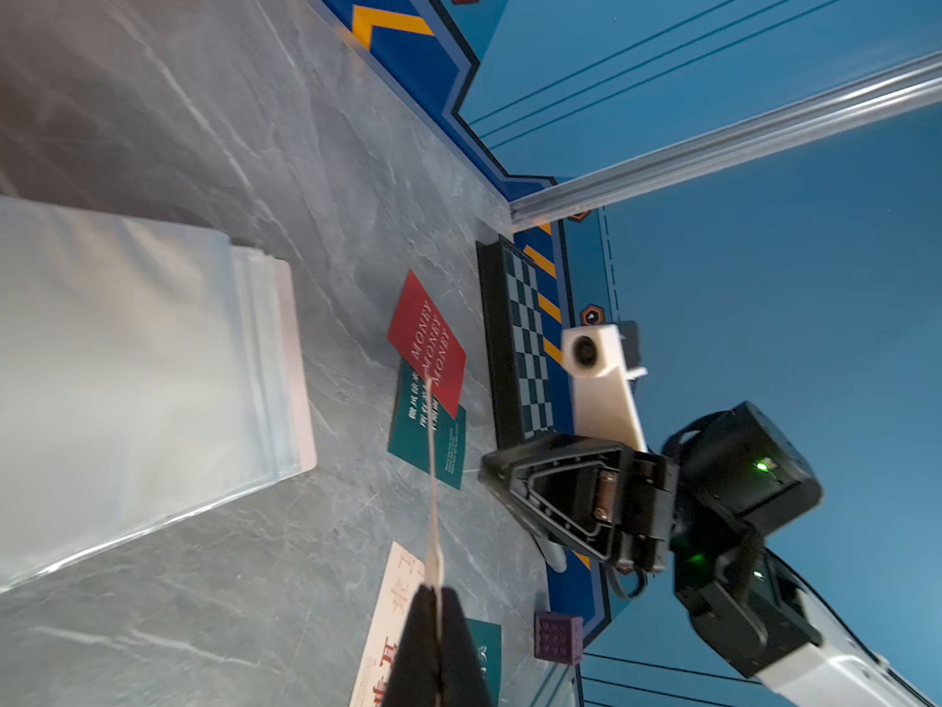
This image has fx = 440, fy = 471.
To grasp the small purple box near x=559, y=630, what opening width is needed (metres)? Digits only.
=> 0.068
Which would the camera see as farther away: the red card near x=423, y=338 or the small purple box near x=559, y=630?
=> small purple box
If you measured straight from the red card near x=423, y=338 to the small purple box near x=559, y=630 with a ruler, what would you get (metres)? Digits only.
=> 0.449
